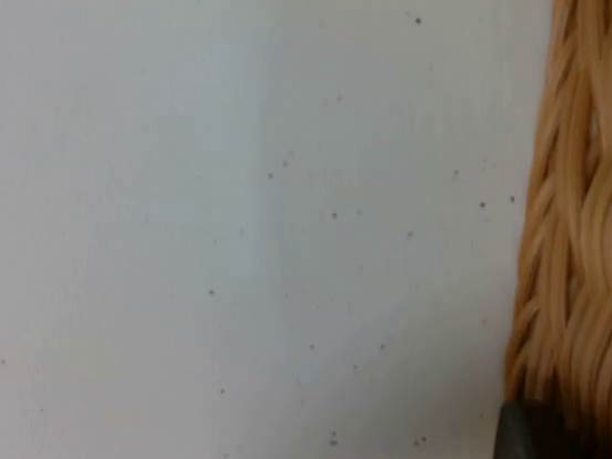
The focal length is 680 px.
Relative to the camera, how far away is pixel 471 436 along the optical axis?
13.2 centimetres

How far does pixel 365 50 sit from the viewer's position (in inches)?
4.39

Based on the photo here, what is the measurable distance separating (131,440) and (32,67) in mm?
60

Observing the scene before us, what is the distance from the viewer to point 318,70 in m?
0.11

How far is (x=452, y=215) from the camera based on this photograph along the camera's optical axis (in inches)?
4.83

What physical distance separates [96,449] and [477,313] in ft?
0.23

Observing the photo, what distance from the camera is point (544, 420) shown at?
0.10 meters

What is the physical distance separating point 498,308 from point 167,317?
6.1 cm

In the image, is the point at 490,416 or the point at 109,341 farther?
the point at 490,416

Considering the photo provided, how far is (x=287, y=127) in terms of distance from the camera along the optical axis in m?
0.11

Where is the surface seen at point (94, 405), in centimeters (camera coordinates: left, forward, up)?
(3.4, 11.0, -2.8)

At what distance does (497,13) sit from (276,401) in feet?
0.25

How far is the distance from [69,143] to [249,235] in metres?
0.03

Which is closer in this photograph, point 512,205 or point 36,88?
point 36,88

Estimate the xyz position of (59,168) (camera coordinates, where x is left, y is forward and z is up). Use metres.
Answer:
(0.037, 0.103, 0.009)

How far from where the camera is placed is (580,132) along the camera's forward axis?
0.356ft

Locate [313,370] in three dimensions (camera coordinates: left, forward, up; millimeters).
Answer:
(-1, 121, -25)

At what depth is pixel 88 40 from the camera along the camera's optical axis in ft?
0.33

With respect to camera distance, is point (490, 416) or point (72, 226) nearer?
point (72, 226)

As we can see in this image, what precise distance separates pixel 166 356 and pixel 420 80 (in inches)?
2.45

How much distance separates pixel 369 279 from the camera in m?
0.12
